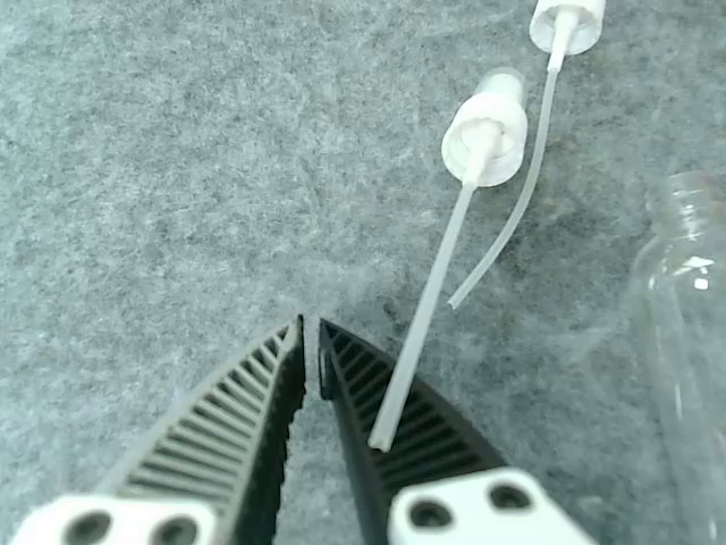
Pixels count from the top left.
distance camera to the spot at pixel (199, 489)	8.4 centimetres
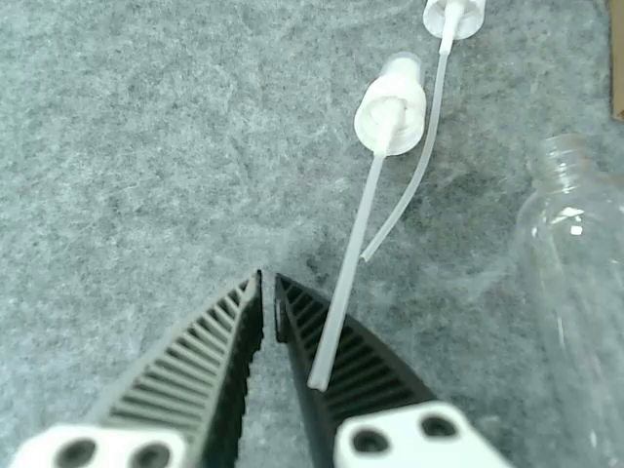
distance camera to the spot at pixel (55, 87)	16.5 centimetres
